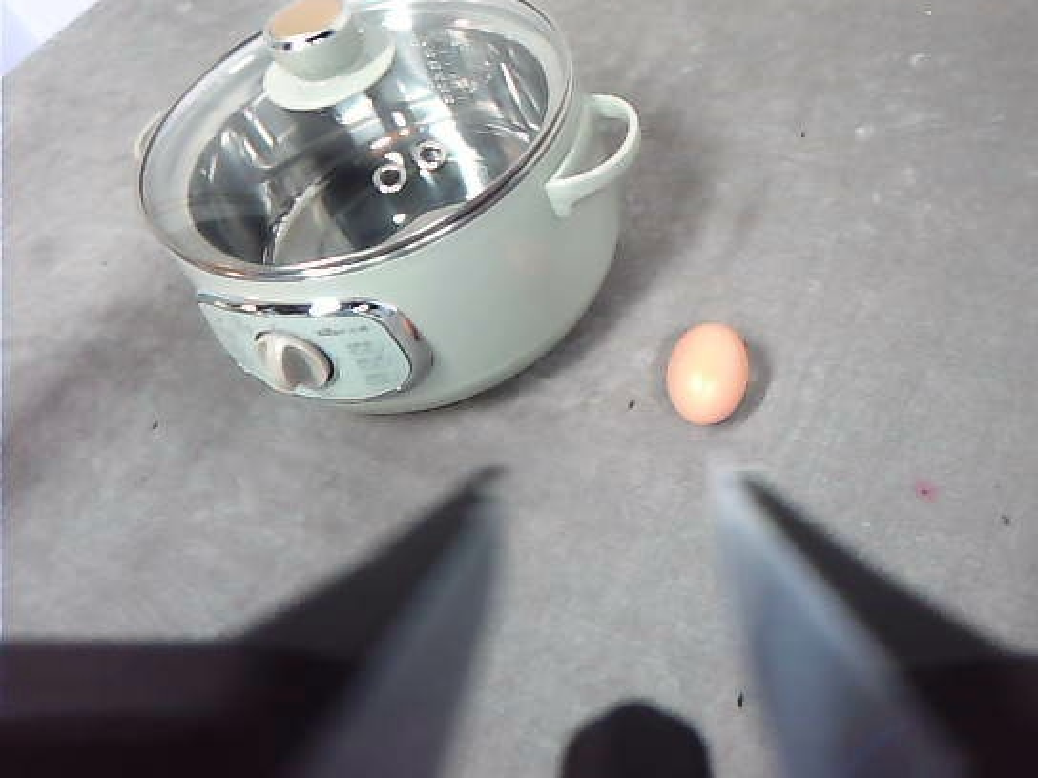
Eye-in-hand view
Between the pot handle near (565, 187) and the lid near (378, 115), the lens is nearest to the pot handle.
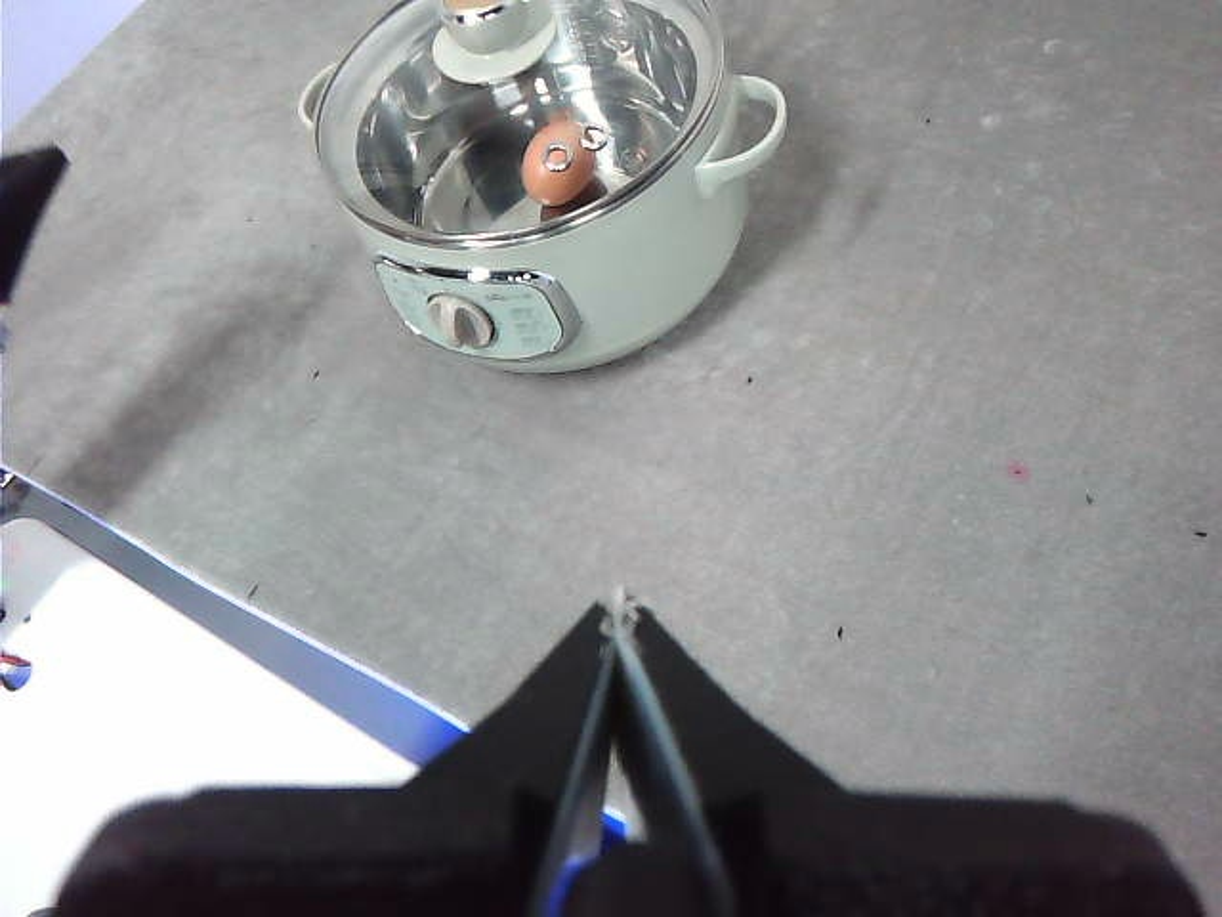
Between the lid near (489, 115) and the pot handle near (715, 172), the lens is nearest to the pot handle.
